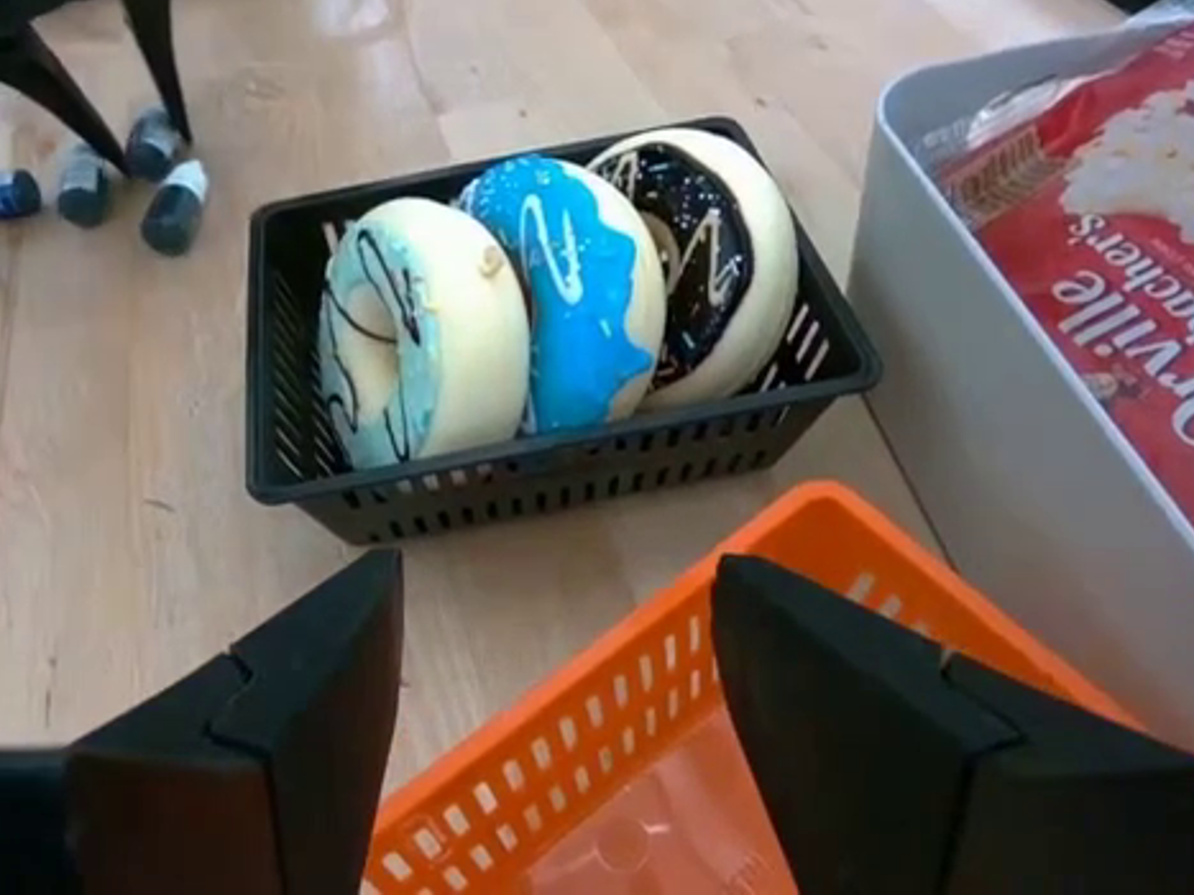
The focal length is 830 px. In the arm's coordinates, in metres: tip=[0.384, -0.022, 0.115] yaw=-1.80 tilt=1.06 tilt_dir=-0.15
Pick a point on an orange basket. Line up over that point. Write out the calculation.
Orange basket: pixel (591, 796)
Going straight down, the gripper lands at: (587, 784)
Error right in the image ≈ 0.001 m
Error up in the image ≈ 0.002 m
Image right, in the arm's axes = (cos(yaw), sin(yaw)) = (cos(-1.80), sin(-1.80)) = (-0.227, -0.974)
Image up, in the arm's axes = (-sin(yaw), cos(yaw)) = (0.974, -0.227)
Move = error right * image right + error up * image up = 0.001 * (-0.227, -0.974) + 0.002 * (0.974, -0.227) = (0.002, -0.001) m
Goal = tip + move = (0.384, -0.022) + (0.002, -0.001) = (0.386, -0.023) m
Length of the move = sqrt(0.002^2 + (-0.001)^2) = 0.002 m
Lined up already (within 0.02 m)? 0.002 < 0.02, so yes
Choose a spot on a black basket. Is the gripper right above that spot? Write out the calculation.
Black basket: pixel (540, 474)
Going straight down, the gripper lands at: (587, 784)
Error right in the image ≈ -0.005 m
Error up in the image ≈ 0.072 m
Image right, in the arm's axes = (cos(yaw), sin(yaw)) = (cos(-1.80), sin(-1.80)) = (-0.227, -0.974)
Image up, in the arm's axes = (-sin(yaw), cos(yaw)) = (0.974, -0.227)
Move = error right * image right + error up * image up = -0.005 * (-0.227, -0.974) + 0.072 * (0.974, -0.227) = (0.071, -0.011) m
Goal = tip + move = (0.384, -0.022) + (0.071, -0.011) = (0.455, -0.033) m
Length of the move = sqrt(0.071^2 + (-0.011)^2) = 0.072 m
Lined up (within 0.02 m)? 0.072 >= 0.02, so no
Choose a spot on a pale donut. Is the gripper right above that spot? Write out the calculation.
Pale donut: pixel (423, 323)
Going straight down, the gripper lands at: (587, 784)
Error right in the image ≈ -0.028 m
Error up in the image ≈ 0.091 m
Image right, in the arm's axes = (cos(yaw), sin(yaw)) = (cos(-1.80), sin(-1.80)) = (-0.227, -0.974)
Image up, in the arm's axes = (-sin(yaw), cos(yaw)) = (0.974, -0.227)
Move = error right * image right + error up * image up = -0.028 * (-0.227, -0.974) + 0.091 * (0.974, -0.227) = (0.095, 0.007) m
Goal = tip + move = (0.384, -0.022) + (0.095, 0.007) = (0.479, -0.015) m
Length of the move = sqrt(0.095^2 + 0.007^2) = 0.095 m
Lined up (within 0.02 m)? 0.095 >= 0.02, so no
